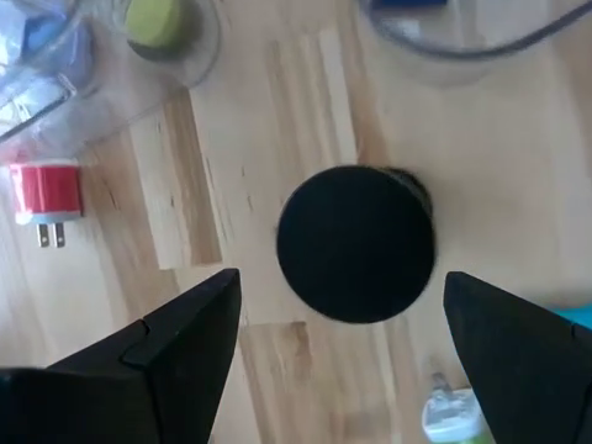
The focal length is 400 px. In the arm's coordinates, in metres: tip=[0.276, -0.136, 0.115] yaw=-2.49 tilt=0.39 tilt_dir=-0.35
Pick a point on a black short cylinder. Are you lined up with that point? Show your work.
Black short cylinder: pixel (354, 244)
Spot straight below the gripper: (345, 291)
Error right in the picture ≈ 0.003 m
Error up in the picture ≈ 0.014 m
Picture right, in the arm's axes = (cos(yaw), sin(yaw)) = (cos(-2.49), sin(-2.49)) = (-0.795, -0.606)
Picture up, in the arm's axes = (-sin(yaw), cos(yaw)) = (0.606, -0.795)
Move = error right × picture right + error up × picture up = 0.003 × (-0.795, -0.606) + 0.014 × (0.606, -0.795) = (0.006, -0.013) m
New position = tip + move = (0.276, -0.136) + (0.006, -0.013) = (0.282, -0.149) m
Distance to move = √(0.006² + (-0.013)²) = 0.014 m
Lined up (within 0.02 m)? 0.014 < 0.02, so yes
